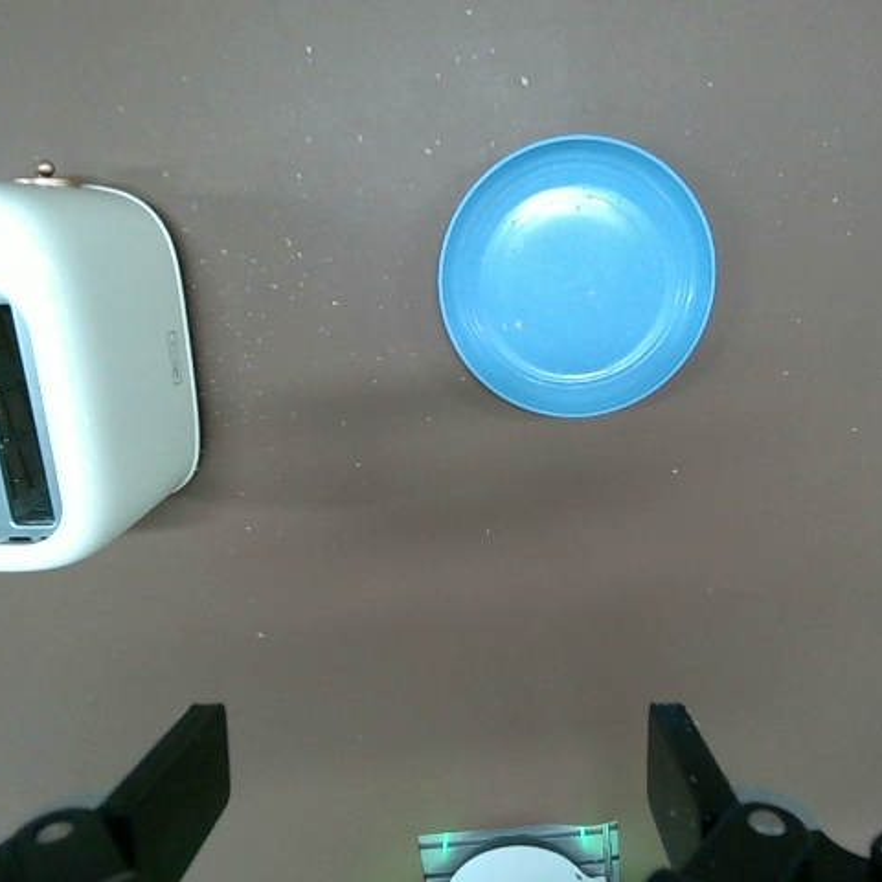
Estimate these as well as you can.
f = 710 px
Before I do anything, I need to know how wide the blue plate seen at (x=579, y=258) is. About 0.197m.
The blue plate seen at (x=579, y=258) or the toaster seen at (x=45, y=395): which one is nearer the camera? Should be the toaster.
